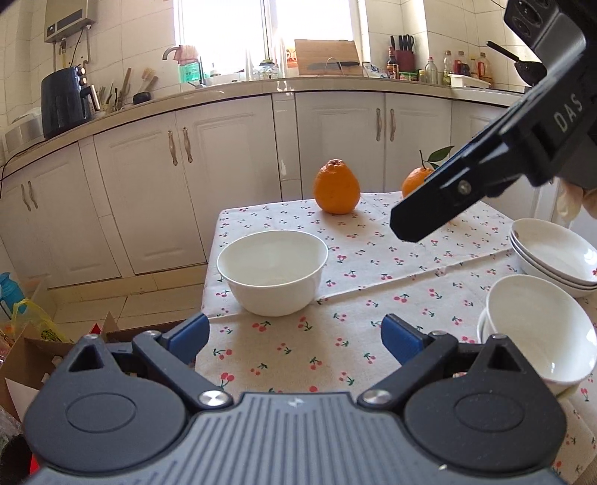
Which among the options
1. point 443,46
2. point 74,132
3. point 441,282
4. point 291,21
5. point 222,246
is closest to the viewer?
point 441,282

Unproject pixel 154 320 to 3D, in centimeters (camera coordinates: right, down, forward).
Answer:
(-61.6, 30.4, 107.7)

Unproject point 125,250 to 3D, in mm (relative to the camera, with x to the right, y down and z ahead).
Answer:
(-783, -2, 1113)

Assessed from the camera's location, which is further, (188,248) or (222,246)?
(188,248)

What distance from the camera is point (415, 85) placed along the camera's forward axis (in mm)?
941

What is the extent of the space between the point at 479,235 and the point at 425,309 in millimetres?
232

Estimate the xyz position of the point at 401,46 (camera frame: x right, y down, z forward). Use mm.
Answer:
(629, -1213, 1235)

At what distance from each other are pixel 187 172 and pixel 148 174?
0.167m

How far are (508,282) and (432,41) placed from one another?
5.192ft

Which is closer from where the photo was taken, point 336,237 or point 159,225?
point 336,237

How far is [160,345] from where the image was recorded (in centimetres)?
9.5

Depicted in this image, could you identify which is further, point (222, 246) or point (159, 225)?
point (159, 225)

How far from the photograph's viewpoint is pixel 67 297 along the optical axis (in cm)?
113.9

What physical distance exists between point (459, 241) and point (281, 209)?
0.316m

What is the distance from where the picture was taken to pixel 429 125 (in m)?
1.079

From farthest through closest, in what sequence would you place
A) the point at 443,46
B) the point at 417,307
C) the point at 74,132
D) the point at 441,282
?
1. the point at 443,46
2. the point at 74,132
3. the point at 441,282
4. the point at 417,307

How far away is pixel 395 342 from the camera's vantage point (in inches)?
4.59

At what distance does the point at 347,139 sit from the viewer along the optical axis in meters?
1.068

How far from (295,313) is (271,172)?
897mm

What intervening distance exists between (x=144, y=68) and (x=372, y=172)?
1.322m

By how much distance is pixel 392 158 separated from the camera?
3.743 ft

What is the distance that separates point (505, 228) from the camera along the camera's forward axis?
1.352ft

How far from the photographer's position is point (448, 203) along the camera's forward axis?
0.095m
